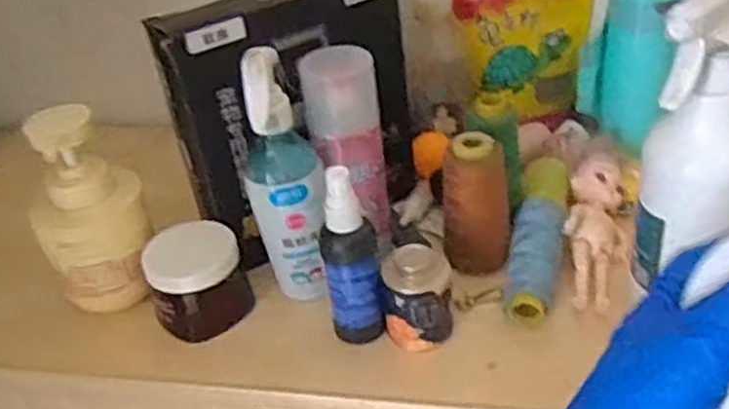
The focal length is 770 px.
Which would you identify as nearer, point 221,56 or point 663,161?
point 663,161

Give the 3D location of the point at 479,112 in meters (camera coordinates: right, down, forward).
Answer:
(0.086, -0.069, 0.577)

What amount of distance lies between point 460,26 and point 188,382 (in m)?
0.377

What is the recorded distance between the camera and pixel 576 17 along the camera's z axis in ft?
2.242

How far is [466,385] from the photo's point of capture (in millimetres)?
507

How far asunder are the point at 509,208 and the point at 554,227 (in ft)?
0.114

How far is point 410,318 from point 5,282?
1.200 feet

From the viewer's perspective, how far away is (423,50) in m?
0.662

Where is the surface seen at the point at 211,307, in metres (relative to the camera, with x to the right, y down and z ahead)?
(-0.111, 0.075, 0.560)

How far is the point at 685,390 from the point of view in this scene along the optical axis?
267 millimetres

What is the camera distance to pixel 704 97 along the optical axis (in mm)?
425

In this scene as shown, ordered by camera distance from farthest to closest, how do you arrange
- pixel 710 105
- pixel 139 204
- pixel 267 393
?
pixel 139 204
pixel 267 393
pixel 710 105

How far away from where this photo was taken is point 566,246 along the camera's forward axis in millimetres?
563

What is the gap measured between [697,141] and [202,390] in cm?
35.2

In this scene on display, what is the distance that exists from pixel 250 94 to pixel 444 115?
242mm

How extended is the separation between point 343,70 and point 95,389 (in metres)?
0.285

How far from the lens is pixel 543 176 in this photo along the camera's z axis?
0.625 m

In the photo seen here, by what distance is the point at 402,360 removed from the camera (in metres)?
0.528

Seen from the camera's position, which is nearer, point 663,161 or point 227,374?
point 663,161

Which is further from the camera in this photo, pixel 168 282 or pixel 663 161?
pixel 168 282

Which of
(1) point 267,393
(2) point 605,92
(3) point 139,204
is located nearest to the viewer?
(1) point 267,393

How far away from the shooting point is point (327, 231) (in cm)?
50.2

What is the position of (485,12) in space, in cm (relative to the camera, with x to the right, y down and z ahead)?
(10.7, -16.9, 67.9)
